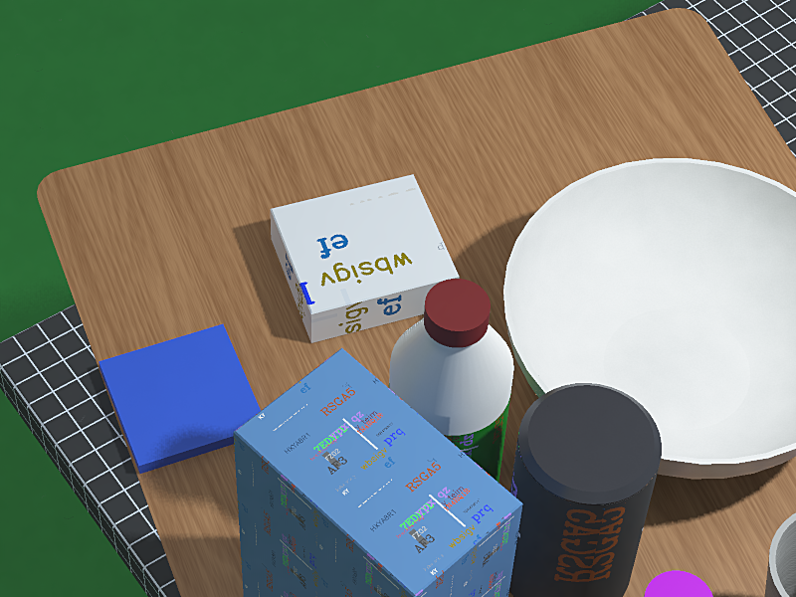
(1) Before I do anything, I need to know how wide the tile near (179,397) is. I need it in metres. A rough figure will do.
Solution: I'd put it at 0.07 m.
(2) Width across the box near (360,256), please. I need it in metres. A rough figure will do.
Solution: Maybe 0.09 m.
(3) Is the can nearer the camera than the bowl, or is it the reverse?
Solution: The can is closer to the camera.
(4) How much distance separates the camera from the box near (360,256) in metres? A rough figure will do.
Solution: About 1.10 m.
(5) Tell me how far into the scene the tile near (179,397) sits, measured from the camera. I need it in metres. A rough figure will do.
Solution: The camera is 1.07 m from the tile near (179,397).
